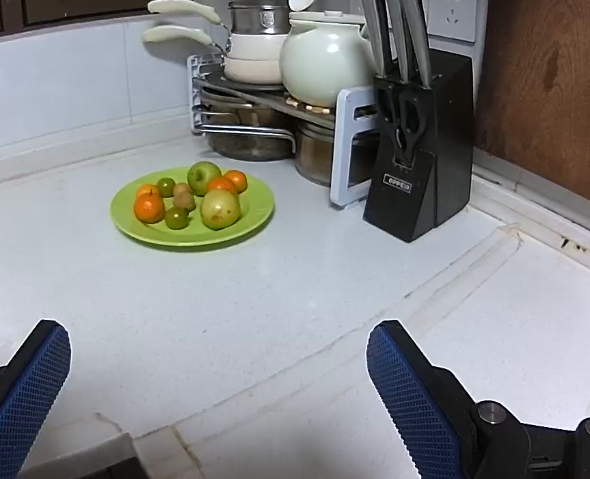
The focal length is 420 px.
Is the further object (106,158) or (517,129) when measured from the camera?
(106,158)

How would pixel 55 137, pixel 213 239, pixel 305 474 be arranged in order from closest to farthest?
pixel 305 474
pixel 213 239
pixel 55 137

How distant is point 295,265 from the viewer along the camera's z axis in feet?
1.551

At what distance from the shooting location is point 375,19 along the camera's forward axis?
40.5 cm

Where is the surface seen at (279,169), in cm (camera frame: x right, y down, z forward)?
(-2.5, -11.6, 69.6)

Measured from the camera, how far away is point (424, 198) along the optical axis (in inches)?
19.45

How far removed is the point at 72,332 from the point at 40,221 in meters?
0.241

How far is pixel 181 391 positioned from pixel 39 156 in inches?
21.39

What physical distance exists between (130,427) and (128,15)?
738mm

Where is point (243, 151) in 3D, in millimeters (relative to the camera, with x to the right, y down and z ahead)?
(-88, -152, 712)

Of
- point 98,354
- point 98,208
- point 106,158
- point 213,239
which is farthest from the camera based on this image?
point 106,158

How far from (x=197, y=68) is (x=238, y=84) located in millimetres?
128

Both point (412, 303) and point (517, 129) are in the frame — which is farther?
point (517, 129)

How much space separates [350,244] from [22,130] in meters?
0.574

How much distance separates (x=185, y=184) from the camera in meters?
0.567

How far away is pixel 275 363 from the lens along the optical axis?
0.350 metres

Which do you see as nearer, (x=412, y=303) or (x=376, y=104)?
(x=412, y=303)

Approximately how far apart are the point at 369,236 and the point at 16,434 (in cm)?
49.2

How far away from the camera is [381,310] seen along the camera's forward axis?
417mm

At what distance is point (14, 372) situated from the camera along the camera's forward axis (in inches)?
3.07

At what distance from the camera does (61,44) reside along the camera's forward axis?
0.576 metres

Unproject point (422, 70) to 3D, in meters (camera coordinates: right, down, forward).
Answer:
(0.139, -0.171, 0.402)

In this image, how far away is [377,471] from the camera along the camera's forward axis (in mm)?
267
